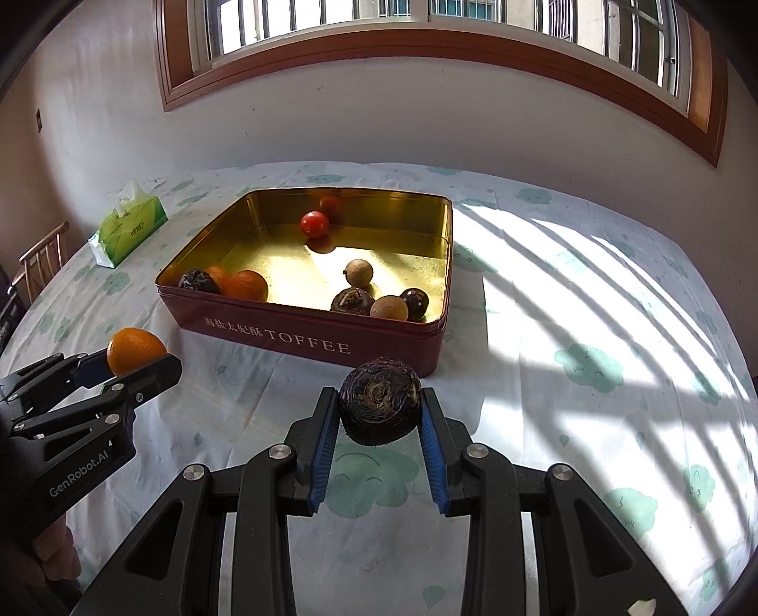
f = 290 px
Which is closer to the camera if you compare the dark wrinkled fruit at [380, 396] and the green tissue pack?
The dark wrinkled fruit

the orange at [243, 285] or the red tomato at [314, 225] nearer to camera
The orange

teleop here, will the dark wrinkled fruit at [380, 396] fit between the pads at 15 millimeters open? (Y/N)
N

